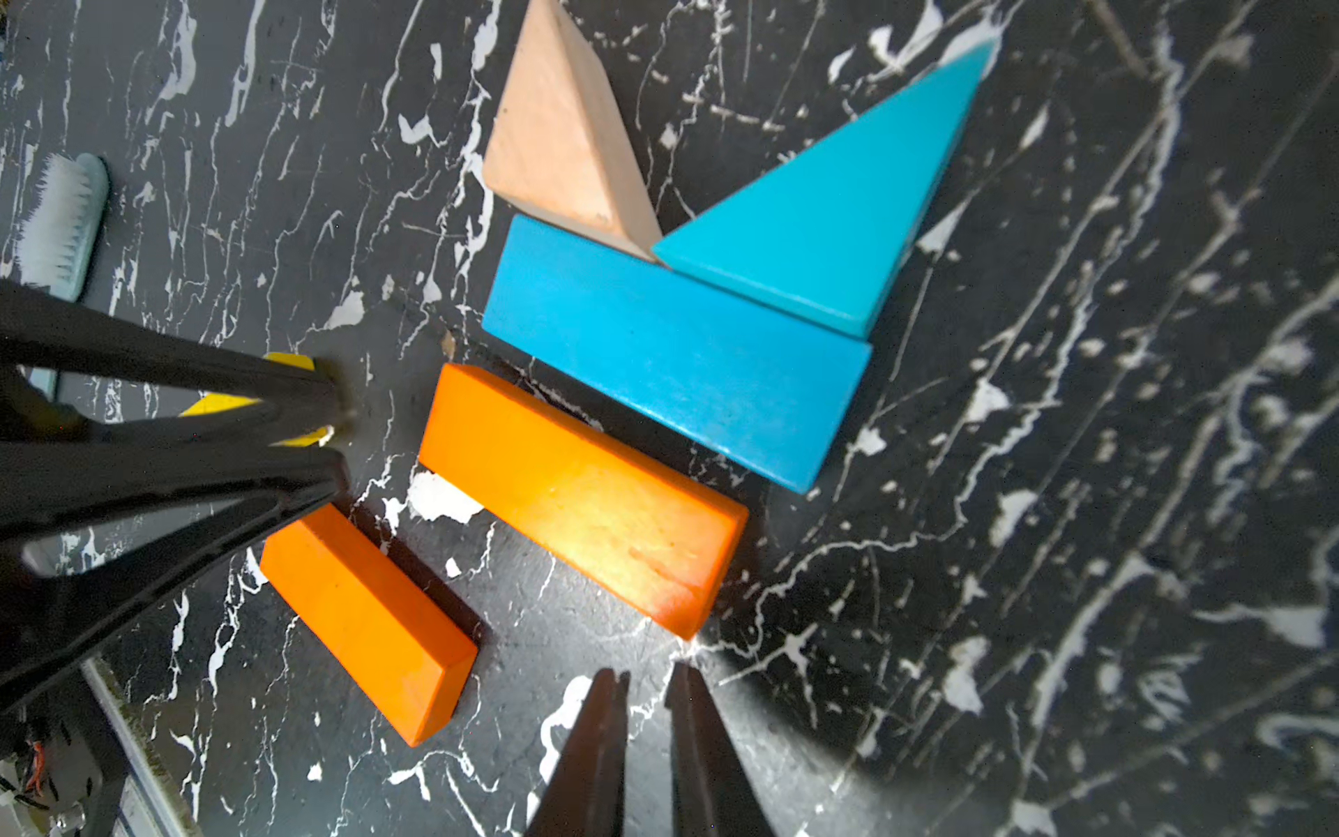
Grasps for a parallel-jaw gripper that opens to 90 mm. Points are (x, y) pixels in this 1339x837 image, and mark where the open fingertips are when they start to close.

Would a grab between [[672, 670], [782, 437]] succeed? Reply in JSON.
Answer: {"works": true}

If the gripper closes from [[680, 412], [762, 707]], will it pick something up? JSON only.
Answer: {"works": false, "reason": "slips"}

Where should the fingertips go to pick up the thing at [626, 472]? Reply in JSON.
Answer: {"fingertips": [[677, 686], [766, 412]]}

